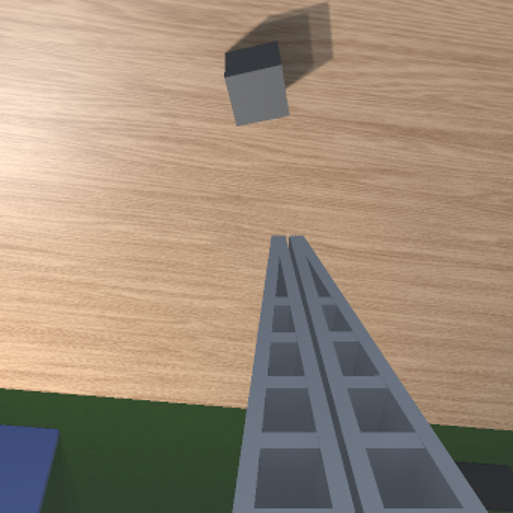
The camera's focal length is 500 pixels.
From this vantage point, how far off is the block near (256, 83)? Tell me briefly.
About 0.263 m.
